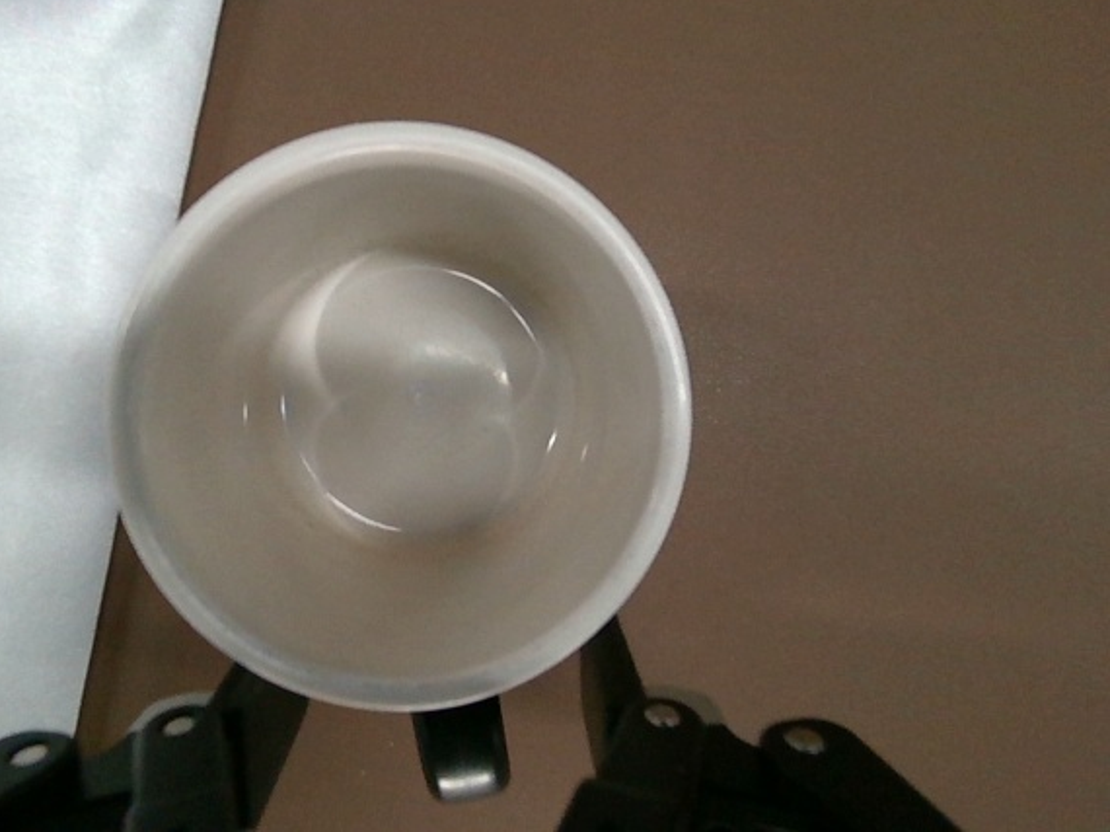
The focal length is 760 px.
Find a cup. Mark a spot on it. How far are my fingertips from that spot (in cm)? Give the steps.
Where the fingertips would meet: pixel (441, 641), depth ~ 16.4 cm
Cup: pixel (402, 388), depth ~ 20.4 cm
Forward = object depth - fingertip depth = 20.4 - 16.4 = 4.0 cm
Right of the fingertips ~ -1.3 cm
Down from the fingertips ~ -5.4 cm
Distance = sqrt(forward**2 + right**2 + down**2) = sqrt(4.0**2 + (-1.3)**2 + (-5.4)**2) = 6.8 cm
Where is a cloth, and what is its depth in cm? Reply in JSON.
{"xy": [39, 32], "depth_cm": 19.8}
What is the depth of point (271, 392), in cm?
19.9
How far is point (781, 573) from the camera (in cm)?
20.9
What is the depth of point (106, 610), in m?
0.20
